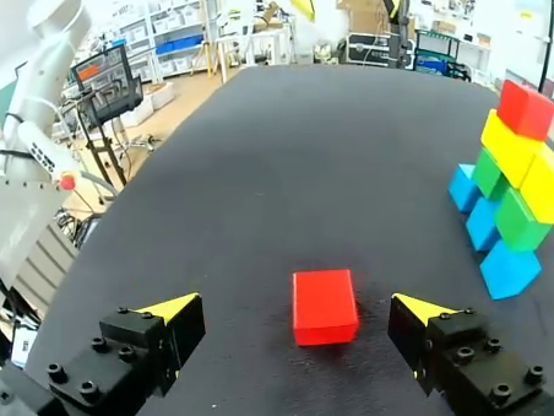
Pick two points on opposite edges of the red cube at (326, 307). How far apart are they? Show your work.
Actual span ≈ 2.9 cm
Opposite edges: (292, 309), (356, 306)
Span in pixels = √((356 - 292)² + (309 - 306)²) = 64 px
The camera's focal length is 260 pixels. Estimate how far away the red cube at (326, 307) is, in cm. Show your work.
Depth = focal length · actual span / span in pixels = 260 · 2.9 / 64 = 11.8 cm
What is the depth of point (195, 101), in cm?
260.3
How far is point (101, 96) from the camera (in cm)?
128.5
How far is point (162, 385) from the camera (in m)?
0.064
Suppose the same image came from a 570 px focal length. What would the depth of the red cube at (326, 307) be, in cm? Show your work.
Depth = focal length · actual span / span in pixels = 570 · 2.9 / 64 = 25.8 cm
